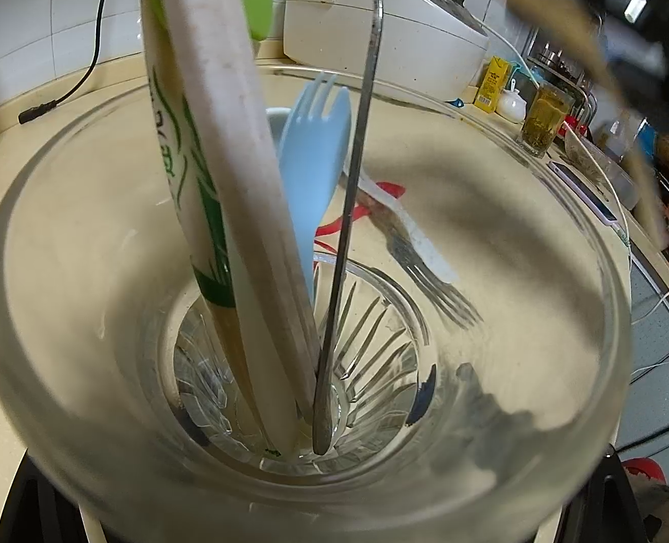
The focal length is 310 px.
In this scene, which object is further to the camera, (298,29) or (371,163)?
(298,29)

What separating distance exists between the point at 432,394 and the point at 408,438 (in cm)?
2.6

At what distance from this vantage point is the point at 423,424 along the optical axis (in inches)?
4.77

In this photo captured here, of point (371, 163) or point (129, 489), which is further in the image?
point (371, 163)

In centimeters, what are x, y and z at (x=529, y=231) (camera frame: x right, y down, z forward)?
(18.6, -4.0, 25.7)

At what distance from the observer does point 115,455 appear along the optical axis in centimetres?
8.3

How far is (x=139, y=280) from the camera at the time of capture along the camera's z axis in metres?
0.142

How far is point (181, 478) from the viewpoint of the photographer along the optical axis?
0.284 feet

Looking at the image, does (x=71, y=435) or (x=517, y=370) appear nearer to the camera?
(x=71, y=435)

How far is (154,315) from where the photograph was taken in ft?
0.433

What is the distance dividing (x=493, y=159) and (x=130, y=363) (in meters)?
0.429

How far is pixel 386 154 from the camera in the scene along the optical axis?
11.16 inches

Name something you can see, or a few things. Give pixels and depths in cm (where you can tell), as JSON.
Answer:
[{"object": "steel fork", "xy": [430, 274], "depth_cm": 18.6}, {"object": "clear ribbed glass tumbler", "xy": [302, 452]}, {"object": "pale blue plastic fork", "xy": [313, 156]}, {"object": "thin metal handle", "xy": [354, 156]}]

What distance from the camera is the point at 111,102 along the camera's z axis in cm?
29.3

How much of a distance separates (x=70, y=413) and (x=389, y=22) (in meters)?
0.468

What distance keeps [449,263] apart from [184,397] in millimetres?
171

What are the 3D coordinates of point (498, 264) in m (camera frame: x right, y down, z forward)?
(0.122, -0.006, 0.211)

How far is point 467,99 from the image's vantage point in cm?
55.5
